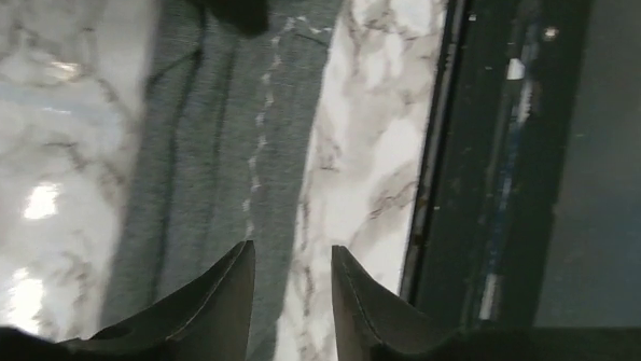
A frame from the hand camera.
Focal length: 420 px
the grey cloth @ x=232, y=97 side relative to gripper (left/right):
left
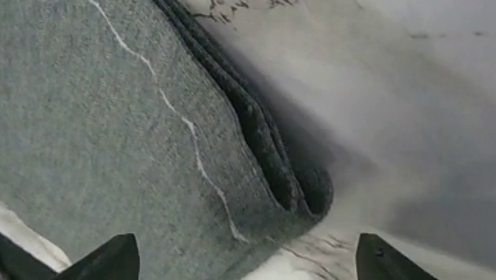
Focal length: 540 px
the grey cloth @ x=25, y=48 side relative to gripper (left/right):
left
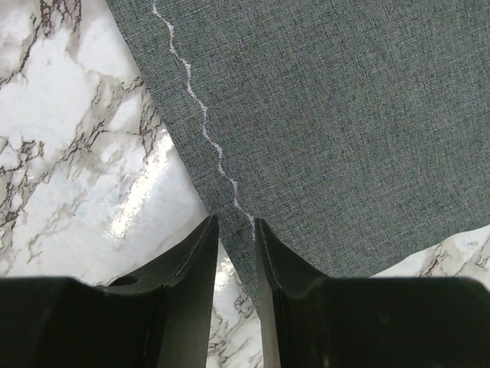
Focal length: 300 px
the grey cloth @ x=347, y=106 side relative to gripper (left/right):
right
